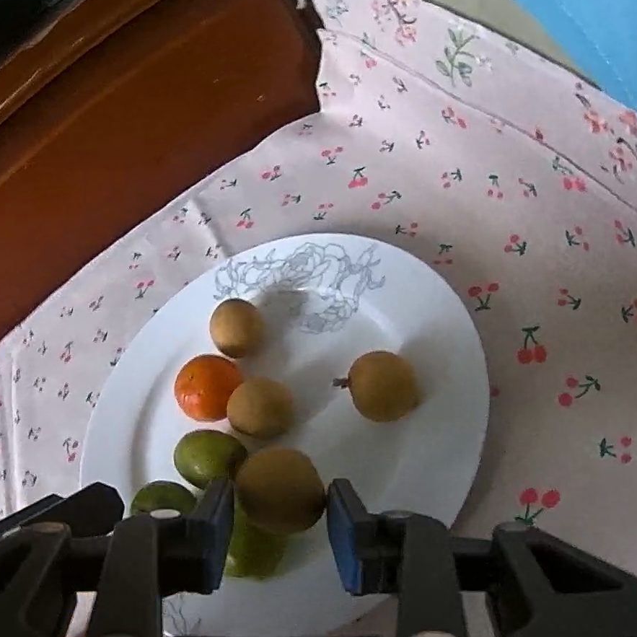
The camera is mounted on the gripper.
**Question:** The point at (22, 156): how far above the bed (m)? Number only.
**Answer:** 0.106

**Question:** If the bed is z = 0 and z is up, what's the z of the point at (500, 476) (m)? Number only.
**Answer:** 0.000

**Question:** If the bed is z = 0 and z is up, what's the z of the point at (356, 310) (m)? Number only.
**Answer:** 0.000

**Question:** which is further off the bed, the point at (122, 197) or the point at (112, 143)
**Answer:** point at (112, 143)

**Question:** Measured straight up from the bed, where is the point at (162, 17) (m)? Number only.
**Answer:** 0.124

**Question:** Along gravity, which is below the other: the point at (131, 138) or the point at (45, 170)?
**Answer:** point at (131, 138)

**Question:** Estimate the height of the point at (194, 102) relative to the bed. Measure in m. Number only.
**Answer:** 0.060

